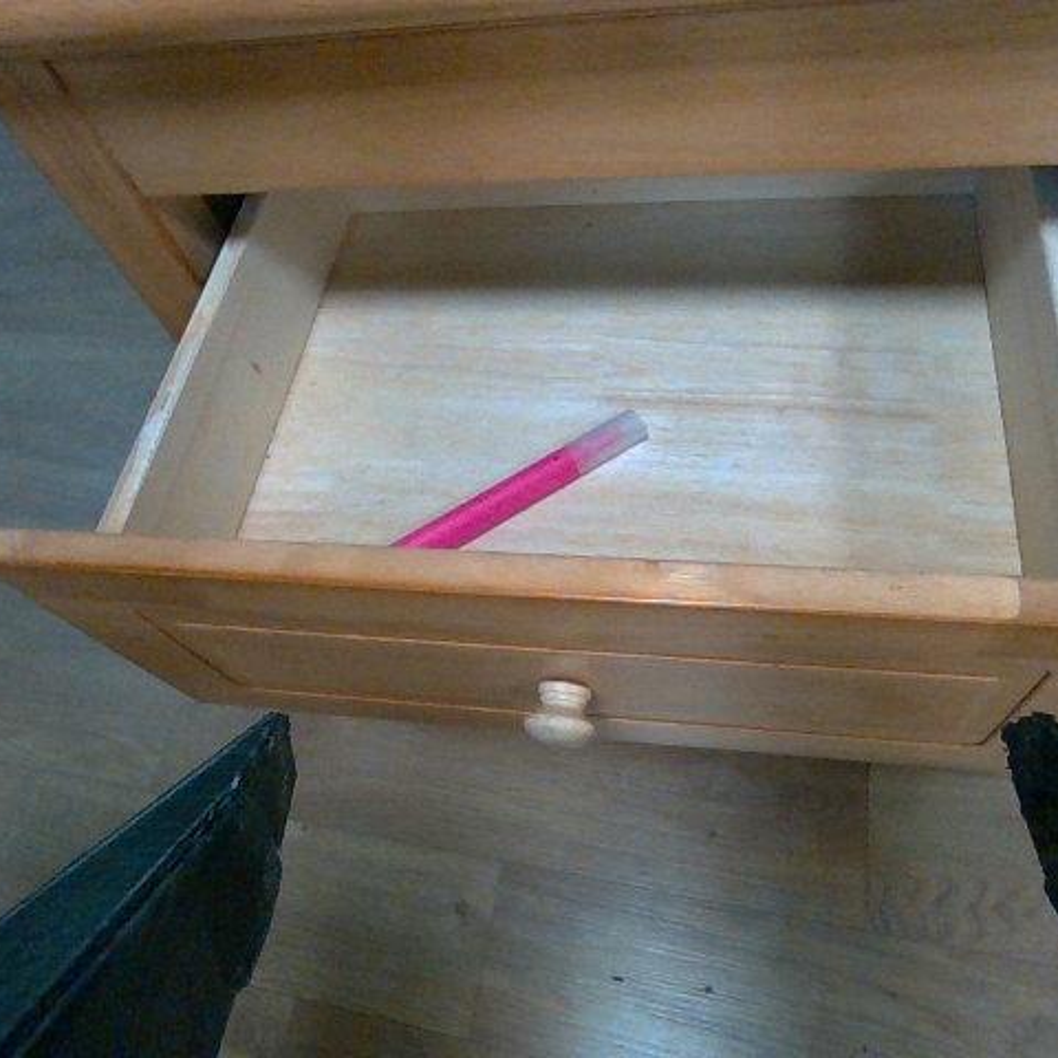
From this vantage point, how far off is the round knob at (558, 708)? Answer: about 29.6 cm
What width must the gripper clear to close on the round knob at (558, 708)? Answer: about 2.0 cm
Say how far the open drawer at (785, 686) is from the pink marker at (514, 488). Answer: about 15.1 cm
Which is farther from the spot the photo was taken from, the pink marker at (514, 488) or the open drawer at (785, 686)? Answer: the pink marker
